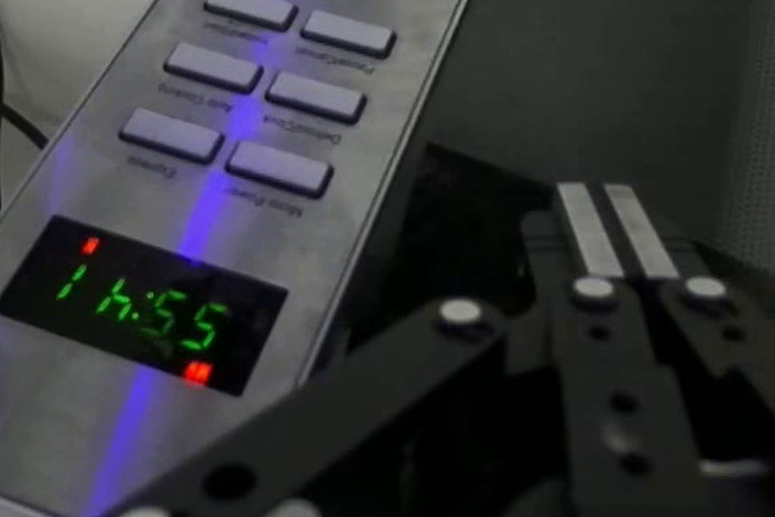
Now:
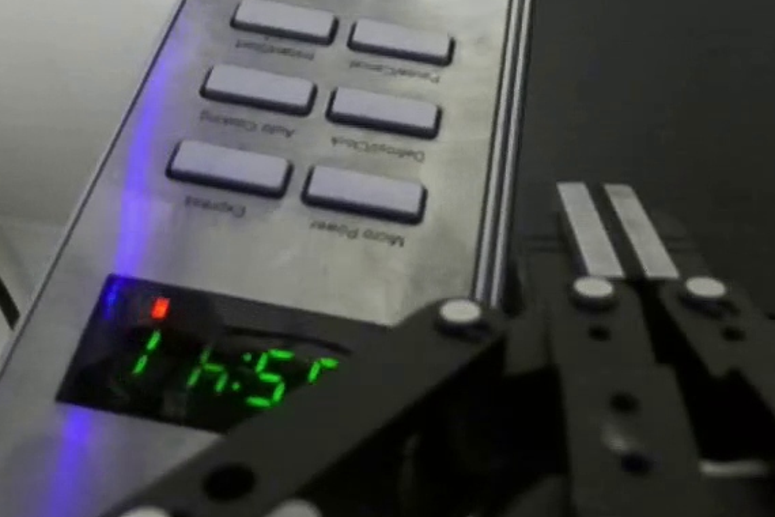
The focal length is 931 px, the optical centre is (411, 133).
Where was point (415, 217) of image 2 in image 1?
[316, 192]
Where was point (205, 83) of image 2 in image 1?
[168, 58]
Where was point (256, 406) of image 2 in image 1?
[149, 336]
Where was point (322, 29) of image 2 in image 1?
[281, 17]
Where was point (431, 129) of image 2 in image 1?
[352, 116]
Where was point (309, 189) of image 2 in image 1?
[232, 160]
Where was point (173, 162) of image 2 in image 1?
[125, 126]
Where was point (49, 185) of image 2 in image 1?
hidden
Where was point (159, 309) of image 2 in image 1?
[89, 247]
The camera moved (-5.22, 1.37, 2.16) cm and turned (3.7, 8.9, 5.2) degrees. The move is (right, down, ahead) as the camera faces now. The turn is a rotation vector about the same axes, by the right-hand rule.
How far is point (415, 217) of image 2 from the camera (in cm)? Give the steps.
Same point in image 1: (316, 192)
Lens distortion: small
Without the rotation = (316, 192) rotated by (-3.7, -8.9, -5.2) degrees = (174, 271)
Parallax in x = 174 - 415 = -241 px
Pixels from centre = 174 - 411 = -237 px
Depth = (focal length * move right - pixels from centre * move ahead) / parallax = (931 * (-5.22) - (-237) * 2.16) / (-241) = (-4859.82 - (-511.92)) / (-241) = -4347.9 / (-241) = 18.0 cm
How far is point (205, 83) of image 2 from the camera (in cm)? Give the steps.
Same point in image 1: (168, 58)
Lens distortion: small
Without the rotation = (168, 58) rotated by (-3.7, -8.9, -5.2) degrees = (3, 146)
Parallax in x = 3 - 205 = -202 px
Pixels from centre = 3 - 411 = -408 px
Depth = (focal length * move right - pixels from centre * move ahead) / parallax = (931 * (-5.22) - (-408) * 2.16) / (-202) = (-4859.82 - (-881.28)) / (-202) = -3978.54 / (-202) = 19.7 cm
